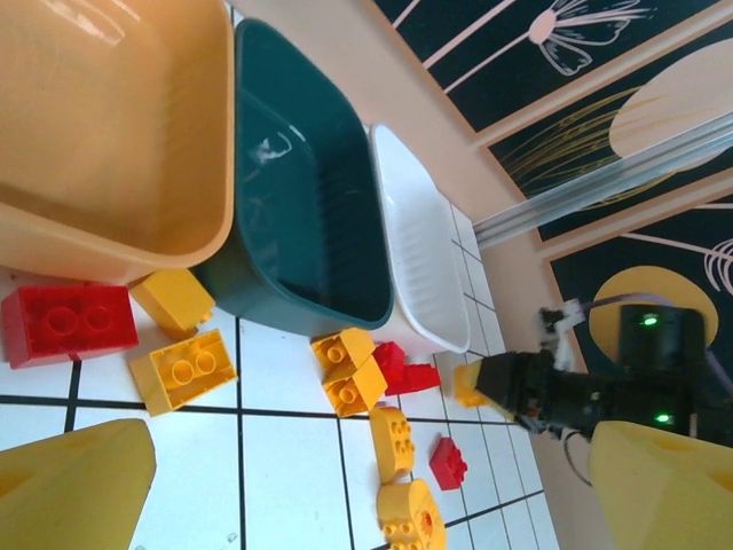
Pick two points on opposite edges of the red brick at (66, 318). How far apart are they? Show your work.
True size ≈ 3.3 cm
Edge pixels: (61, 285), (72, 357)
Apparent size = √((72 − 61)² + (357 − 285)²) = 73 px
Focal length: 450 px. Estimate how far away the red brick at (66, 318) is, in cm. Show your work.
Depth = focal length × true size ÷ apparent size = 450 × 3.3 ÷ 73 = 20.3 cm
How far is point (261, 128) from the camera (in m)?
0.41
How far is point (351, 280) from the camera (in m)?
0.39
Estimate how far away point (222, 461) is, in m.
0.27
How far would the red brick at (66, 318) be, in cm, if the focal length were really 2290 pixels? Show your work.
Depth = focal length × true size ÷ apparent size = 2290 × 3.3 ÷ 73 = 103.5 cm
